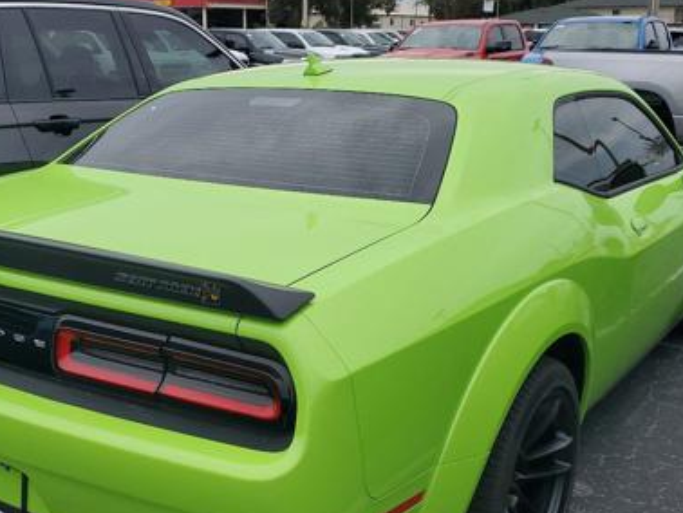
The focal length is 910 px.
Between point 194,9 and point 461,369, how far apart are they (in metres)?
57.2

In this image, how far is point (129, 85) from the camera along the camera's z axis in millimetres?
5199

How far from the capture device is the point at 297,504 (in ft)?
5.80

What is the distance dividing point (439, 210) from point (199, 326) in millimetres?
855

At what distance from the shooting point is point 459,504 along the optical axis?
2.22 meters

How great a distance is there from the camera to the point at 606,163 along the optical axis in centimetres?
341

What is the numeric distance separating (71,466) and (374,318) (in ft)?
2.43

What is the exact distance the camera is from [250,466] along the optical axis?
178 cm

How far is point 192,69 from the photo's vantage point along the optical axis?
5.80 metres

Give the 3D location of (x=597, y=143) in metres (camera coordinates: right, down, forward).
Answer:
(0.93, -0.41, 3.43)

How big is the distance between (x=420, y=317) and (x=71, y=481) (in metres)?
0.86

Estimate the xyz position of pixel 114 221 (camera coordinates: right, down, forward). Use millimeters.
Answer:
(-612, -95, 2426)

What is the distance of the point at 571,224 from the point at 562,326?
0.38 metres

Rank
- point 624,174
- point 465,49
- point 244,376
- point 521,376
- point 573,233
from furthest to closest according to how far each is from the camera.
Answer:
1. point 465,49
2. point 624,174
3. point 573,233
4. point 521,376
5. point 244,376

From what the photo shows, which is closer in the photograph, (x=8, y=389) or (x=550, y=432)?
(x=8, y=389)

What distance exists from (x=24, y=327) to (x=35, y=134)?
104 inches

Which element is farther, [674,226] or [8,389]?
[674,226]

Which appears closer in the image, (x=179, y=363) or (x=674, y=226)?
(x=179, y=363)

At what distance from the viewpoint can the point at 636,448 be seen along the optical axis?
3.74 metres

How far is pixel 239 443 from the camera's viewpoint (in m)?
1.83

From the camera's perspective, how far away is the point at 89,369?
2003 mm

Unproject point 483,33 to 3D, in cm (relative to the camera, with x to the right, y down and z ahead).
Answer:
(243, -385, 1619)

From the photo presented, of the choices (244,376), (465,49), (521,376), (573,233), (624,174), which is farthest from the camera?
(465,49)
